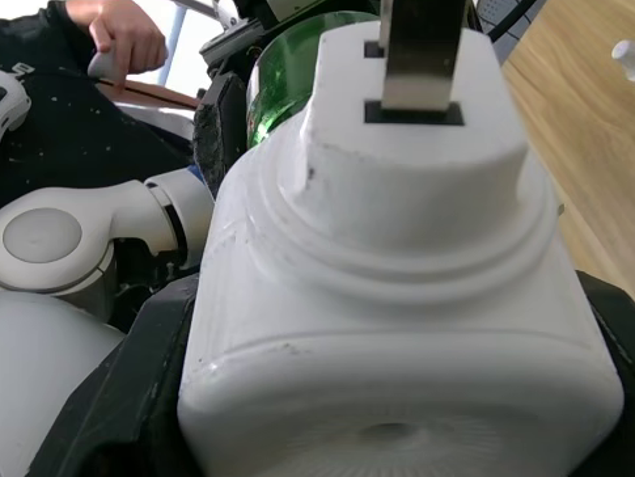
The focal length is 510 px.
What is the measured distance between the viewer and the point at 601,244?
0.401m

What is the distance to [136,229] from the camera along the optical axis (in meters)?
0.314

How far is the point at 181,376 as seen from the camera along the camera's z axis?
6.7 cm

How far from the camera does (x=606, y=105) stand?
1.435 feet

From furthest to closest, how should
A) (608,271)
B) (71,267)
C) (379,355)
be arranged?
(608,271), (71,267), (379,355)

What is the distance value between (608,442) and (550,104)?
1.680 ft

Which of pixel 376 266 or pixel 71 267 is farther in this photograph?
pixel 71 267

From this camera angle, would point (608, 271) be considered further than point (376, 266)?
Yes

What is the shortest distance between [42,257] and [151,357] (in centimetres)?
24.9

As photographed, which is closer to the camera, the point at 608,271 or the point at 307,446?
the point at 307,446

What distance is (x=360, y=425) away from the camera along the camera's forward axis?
0.210 feet

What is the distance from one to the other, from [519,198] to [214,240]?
0.041 meters

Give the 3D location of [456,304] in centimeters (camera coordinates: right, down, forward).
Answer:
(1.5, 0.7, 5.7)

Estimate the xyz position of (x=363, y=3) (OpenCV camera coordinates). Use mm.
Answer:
(14, -70, 150)

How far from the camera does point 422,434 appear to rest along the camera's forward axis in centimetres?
6.8

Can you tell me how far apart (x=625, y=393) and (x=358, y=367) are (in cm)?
3.5

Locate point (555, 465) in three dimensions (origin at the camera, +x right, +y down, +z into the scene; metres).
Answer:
(0.034, 0.032, 0.072)

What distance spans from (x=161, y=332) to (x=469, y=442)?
0.044 meters

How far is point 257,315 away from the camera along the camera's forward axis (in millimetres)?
59

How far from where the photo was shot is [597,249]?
1.324 ft

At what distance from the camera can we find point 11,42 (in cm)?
82.3

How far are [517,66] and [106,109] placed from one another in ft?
2.015

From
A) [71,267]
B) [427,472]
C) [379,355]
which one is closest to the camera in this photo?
[379,355]
